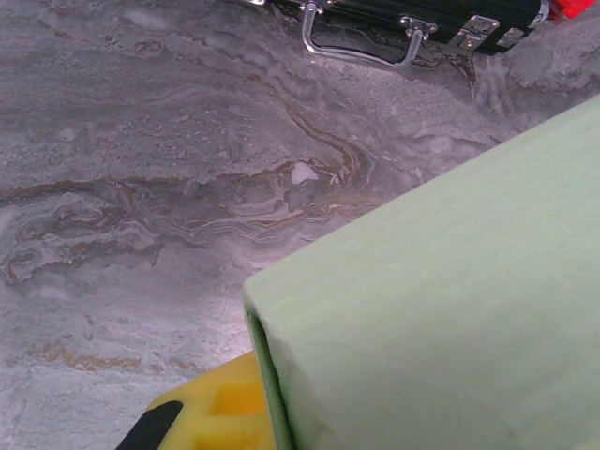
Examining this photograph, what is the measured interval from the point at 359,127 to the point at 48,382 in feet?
0.98

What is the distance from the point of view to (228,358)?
0.27 meters

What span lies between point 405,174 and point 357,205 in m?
0.05

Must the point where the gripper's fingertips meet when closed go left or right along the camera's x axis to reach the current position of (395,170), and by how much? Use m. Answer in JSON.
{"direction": "right", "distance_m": 0.078}

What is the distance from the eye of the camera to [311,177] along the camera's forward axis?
0.30m

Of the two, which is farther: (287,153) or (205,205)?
(287,153)

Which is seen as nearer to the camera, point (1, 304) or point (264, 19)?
point (1, 304)

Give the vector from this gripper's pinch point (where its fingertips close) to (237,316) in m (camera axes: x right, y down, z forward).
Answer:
(-0.051, 0.033, 0.182)

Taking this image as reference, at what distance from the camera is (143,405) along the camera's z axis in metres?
0.25

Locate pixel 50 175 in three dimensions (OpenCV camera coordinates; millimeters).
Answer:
(-185, -36, 264)

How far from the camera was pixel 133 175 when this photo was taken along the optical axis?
0.28m

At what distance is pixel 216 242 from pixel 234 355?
0.279 feet

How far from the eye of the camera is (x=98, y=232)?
26.4 centimetres

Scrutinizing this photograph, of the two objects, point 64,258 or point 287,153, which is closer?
point 64,258

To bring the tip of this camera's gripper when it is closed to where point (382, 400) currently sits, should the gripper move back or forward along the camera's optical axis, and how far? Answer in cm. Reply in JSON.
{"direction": "back", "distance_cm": 5.0}

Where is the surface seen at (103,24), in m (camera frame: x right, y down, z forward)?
(-0.161, -0.160, 0.291)

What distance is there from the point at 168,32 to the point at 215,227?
6.60 inches

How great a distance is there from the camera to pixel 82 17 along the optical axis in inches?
11.34

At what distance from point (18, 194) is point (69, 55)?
0.11 metres

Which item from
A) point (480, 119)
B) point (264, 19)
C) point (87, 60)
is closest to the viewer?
point (87, 60)

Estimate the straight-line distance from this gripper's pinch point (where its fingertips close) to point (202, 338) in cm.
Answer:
19.5

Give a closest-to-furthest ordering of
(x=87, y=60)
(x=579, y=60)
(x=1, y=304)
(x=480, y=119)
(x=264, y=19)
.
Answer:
(x=1, y=304) < (x=87, y=60) < (x=264, y=19) < (x=480, y=119) < (x=579, y=60)

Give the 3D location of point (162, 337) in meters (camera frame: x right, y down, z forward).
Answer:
(-0.101, 0.080, 0.261)

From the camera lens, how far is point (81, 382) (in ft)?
0.81

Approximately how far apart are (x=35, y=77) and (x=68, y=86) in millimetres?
24

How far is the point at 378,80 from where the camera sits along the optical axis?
334 millimetres

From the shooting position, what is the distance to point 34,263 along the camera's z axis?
0.828 feet
